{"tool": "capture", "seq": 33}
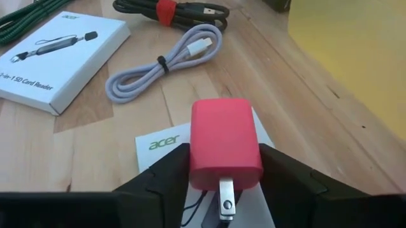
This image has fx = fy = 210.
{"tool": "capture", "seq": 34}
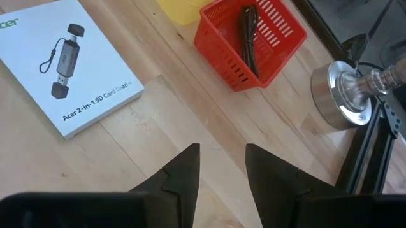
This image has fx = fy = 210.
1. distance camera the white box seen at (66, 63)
185 millimetres
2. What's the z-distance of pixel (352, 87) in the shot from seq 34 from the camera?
352 millimetres
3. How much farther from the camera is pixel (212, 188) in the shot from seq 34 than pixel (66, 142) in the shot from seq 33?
78 millimetres
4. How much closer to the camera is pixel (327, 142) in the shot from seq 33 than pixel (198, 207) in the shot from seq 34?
70 millimetres
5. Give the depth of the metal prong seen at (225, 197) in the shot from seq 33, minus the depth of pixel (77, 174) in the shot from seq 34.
-91 millimetres
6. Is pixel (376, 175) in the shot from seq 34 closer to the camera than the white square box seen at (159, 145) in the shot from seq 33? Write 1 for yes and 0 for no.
0
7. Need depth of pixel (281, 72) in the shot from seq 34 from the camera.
349 millimetres
